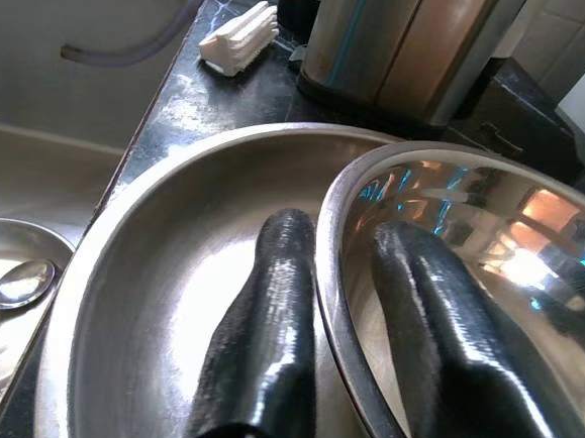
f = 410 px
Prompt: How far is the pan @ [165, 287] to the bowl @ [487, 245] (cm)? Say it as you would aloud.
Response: Twelve centimetres.

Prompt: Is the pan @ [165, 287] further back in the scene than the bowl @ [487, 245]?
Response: No.

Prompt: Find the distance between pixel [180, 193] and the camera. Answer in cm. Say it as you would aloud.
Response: Thirteen centimetres.

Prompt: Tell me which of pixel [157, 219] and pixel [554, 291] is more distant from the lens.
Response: Pixel [554, 291].

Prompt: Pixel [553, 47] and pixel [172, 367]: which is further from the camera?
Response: Pixel [553, 47].

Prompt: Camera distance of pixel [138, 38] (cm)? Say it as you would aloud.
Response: Forty-one centimetres.

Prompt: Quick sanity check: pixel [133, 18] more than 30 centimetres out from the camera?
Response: Yes.

